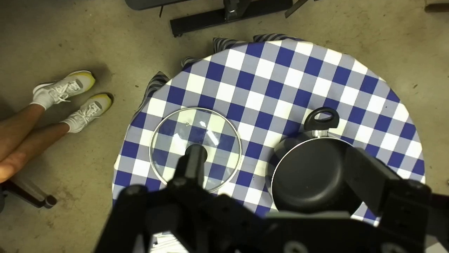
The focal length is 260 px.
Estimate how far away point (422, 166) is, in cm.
75.6
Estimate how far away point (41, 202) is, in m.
1.418
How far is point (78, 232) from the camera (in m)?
1.537
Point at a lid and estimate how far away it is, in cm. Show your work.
Position in the image: (195, 125)
Endpoints: (151, 140), (241, 155)
Size in pixels = sqrt((241 - 151)**2 + (155 - 140)**2) = 91 px
Real size ~ 24.6 cm
Distance from the camera = focal length * real size / size in pixels = 260 * 24.6 / 91 = 70.3 cm
